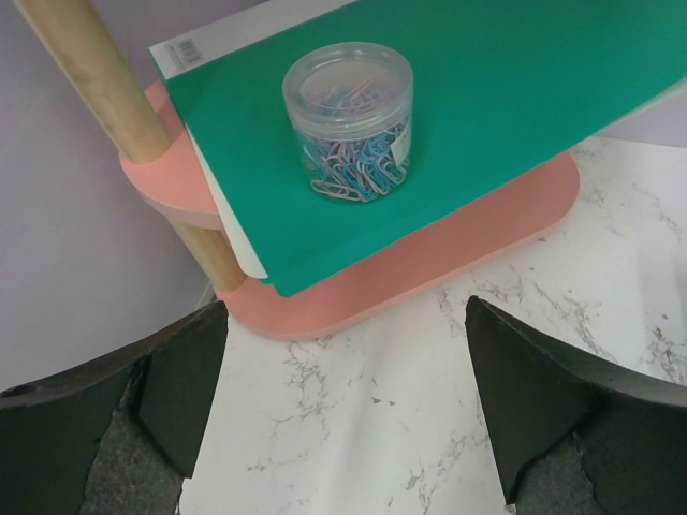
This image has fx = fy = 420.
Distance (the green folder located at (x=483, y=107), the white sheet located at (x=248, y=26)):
189 mm
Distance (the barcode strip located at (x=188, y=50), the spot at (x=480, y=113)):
211 mm
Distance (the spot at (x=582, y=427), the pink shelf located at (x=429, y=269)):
316 mm
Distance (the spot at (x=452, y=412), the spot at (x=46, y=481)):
324 mm
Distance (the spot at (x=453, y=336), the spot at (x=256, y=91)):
260 mm
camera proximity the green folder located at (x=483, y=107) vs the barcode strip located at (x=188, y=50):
The green folder
